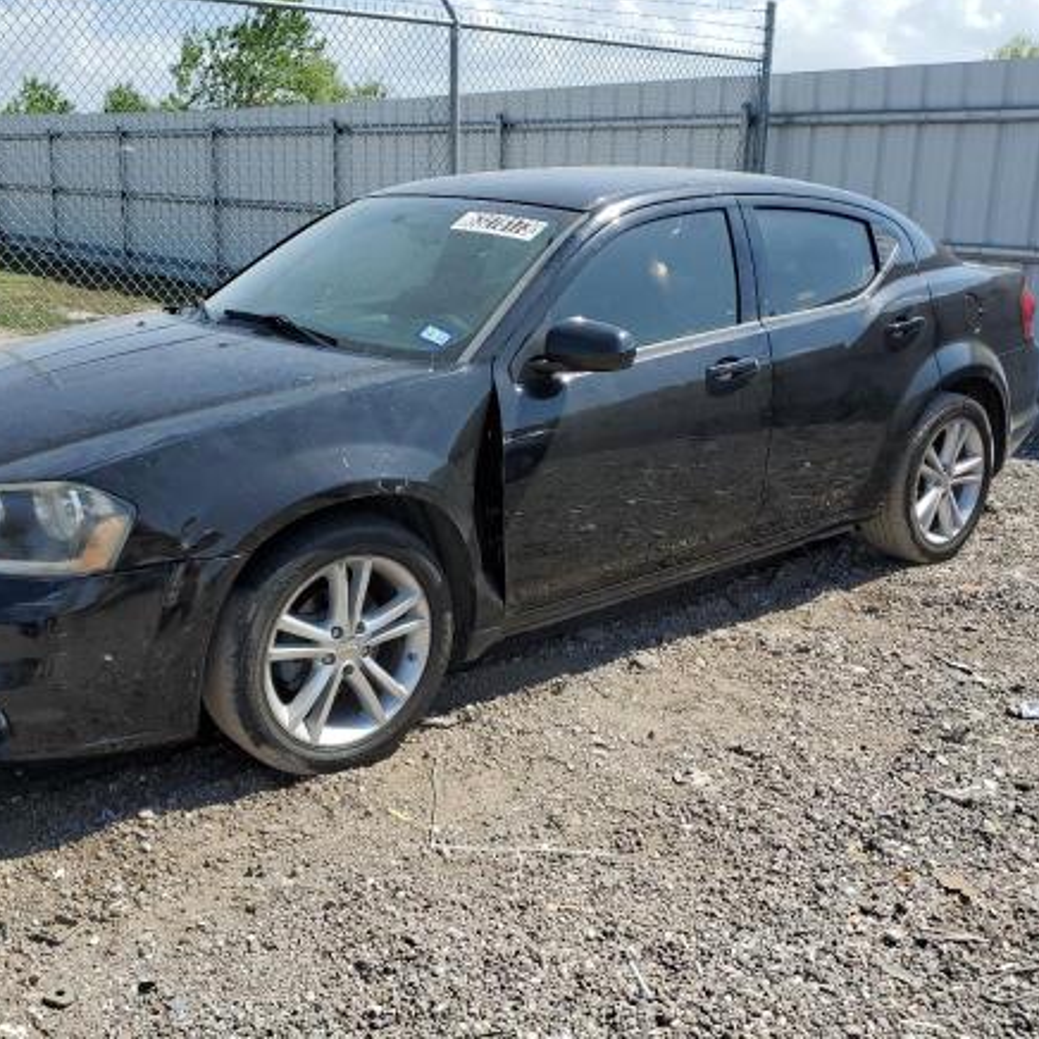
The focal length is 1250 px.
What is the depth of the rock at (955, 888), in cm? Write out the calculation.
Edge pixels: (932, 874), (978, 894)
Real size: about 12.2 cm
Size in pixels = sqrt((978 - 932)^2 + (894 - 874)^2) = 50 px
Depth = focal length * real size / size in pixels = 1250 * 12.2 / 50 = 305.0 cm
